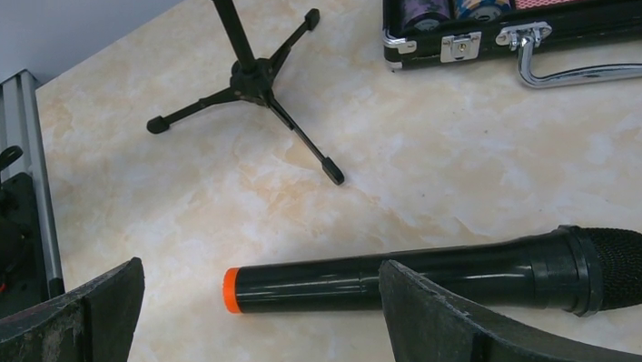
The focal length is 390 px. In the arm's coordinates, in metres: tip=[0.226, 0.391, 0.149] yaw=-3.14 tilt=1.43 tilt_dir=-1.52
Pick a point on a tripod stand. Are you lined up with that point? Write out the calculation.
Tripod stand: pixel (253, 72)
Where the gripper would land if lowered vertically: (320, 352)
Gap right in the image: about -0.036 m
Gap up in the image: about 0.229 m
Image right, in the arm's axes = (cos(yaw), sin(yaw)) = (cos(-3.14), sin(-3.14)) = (-1.000, -0.002)
Image up, in the arm's axes = (-sin(yaw), cos(yaw)) = (0.002, -1.000)
Move = gap right * image right + gap up * image up = -0.036 * (-1.000, -0.002) + 0.229 * (0.002, -1.000) = (0.036, -0.229) m
New position = tip + move = (0.226, 0.391) + (0.036, -0.229) = (0.262, 0.162) m
Length of the move = sqrt(0.036^2 + (-0.229)^2) = 0.232 m
Lined up (within 0.02 m)? 0.232 >= 0.02, so no
